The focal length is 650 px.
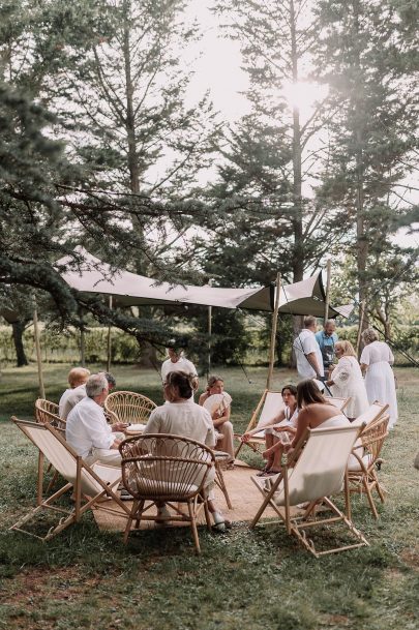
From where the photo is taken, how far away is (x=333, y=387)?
7.48 meters

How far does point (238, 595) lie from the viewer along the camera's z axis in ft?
11.6

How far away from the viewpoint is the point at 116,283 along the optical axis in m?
10.9

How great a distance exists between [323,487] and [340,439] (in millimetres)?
369

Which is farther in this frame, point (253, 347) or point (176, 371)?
point (253, 347)

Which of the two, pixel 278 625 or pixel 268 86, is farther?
pixel 268 86

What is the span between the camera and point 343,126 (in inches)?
744

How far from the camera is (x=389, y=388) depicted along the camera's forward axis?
27.9 ft

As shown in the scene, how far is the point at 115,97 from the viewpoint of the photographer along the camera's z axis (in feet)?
64.5

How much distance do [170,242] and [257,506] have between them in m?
2.24

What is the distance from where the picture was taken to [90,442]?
4887mm

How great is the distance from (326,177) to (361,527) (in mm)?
16760

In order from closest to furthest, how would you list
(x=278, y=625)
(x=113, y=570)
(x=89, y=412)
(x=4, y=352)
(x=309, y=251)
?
(x=278, y=625)
(x=113, y=570)
(x=89, y=412)
(x=309, y=251)
(x=4, y=352)

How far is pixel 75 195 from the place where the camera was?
13.8 ft

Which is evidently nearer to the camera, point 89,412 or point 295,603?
point 295,603

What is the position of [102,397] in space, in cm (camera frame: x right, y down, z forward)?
(-80, 62, 492)

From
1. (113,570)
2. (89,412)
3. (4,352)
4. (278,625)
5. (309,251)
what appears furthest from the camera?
(4,352)

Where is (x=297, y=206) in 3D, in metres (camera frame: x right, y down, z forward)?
(0.57, -0.70, 4.22)

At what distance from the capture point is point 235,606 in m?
3.41

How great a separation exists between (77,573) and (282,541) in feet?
4.52

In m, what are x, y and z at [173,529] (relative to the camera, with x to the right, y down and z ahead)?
(-0.26, 1.51, 4.62)

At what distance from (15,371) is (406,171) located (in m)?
14.0

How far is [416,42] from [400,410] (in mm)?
9266
